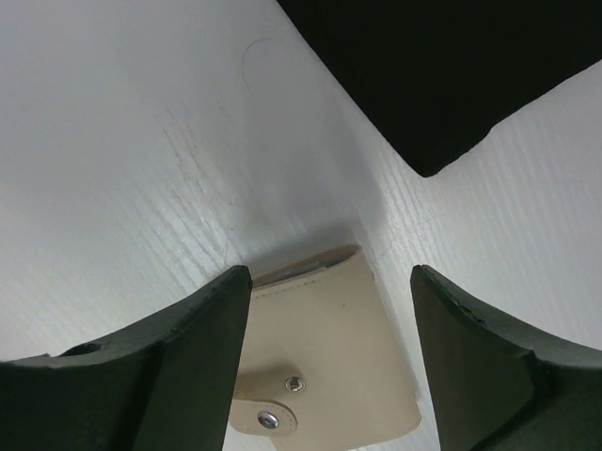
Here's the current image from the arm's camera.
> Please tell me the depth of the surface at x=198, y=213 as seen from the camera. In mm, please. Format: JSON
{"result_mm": 175}
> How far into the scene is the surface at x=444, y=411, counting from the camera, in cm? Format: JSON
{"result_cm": 10.5}
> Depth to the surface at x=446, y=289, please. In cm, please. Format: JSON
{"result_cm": 11.1}
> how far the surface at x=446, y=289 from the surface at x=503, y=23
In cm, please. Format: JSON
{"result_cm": 10.0}
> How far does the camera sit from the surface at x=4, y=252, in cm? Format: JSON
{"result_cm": 17.9}
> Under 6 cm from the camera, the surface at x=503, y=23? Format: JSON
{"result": false}
